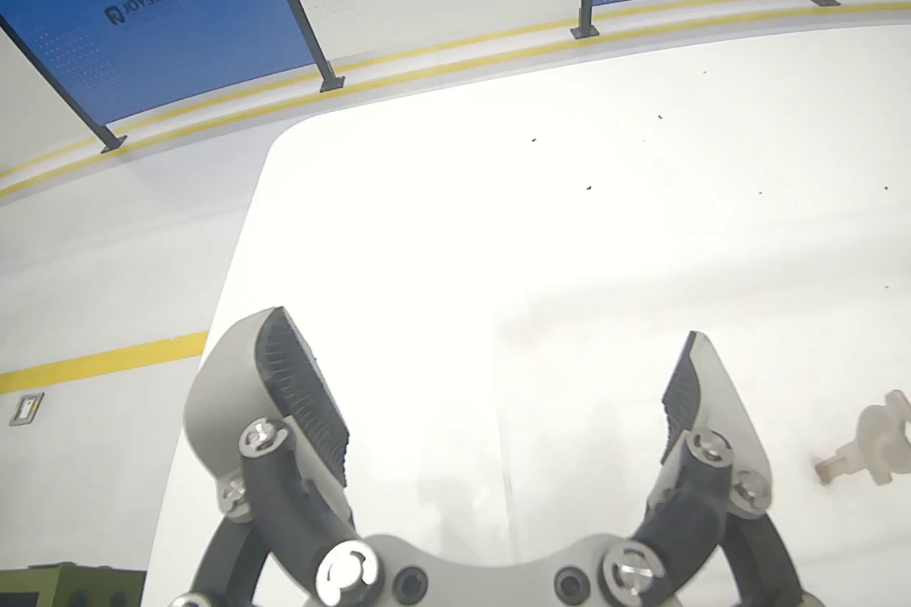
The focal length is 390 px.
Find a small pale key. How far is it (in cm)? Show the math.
Pixel: (876, 445)
Edges: (856, 428), (891, 482)
Apparent size = √((891 − 856)² + (482 − 428)²) = 64 px
Actual size ≈ 2.2 cm
Depth = focal length × actual size ÷ apparent size = 390 × 2.2 ÷ 64 = 13.4 cm
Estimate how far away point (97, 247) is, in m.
1.68
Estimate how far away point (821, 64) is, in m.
0.34
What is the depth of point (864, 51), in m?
0.34
